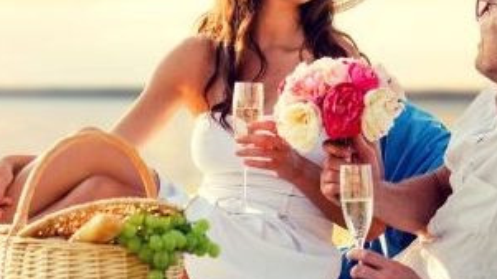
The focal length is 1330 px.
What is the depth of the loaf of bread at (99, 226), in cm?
543.0
